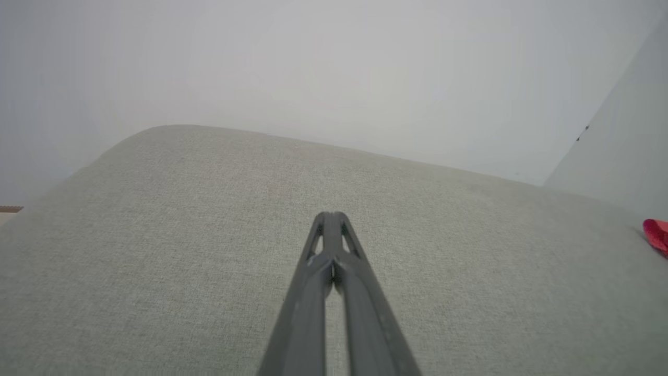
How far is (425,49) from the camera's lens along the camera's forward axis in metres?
0.56

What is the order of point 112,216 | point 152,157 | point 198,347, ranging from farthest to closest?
point 152,157
point 112,216
point 198,347

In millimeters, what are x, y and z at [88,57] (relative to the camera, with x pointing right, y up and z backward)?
(-535, 270, -541)

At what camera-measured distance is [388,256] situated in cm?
26.0

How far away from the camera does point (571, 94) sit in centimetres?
62.0

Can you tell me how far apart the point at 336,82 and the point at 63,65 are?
62.0cm

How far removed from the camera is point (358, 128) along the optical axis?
656 mm

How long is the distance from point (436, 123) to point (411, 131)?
0.216ft

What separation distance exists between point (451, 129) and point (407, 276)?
1.751 ft

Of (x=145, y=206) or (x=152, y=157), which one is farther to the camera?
(x=152, y=157)

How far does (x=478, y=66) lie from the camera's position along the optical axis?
57.9cm

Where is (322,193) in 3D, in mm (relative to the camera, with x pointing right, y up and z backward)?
(-11, -19, -331)

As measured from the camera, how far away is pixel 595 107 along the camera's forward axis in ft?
2.10

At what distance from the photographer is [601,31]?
536 millimetres

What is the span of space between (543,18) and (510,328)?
642 millimetres

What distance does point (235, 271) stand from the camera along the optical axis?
0.22 meters

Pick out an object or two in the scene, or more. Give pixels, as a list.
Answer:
- garment [657, 235]

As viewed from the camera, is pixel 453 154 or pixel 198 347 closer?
pixel 198 347
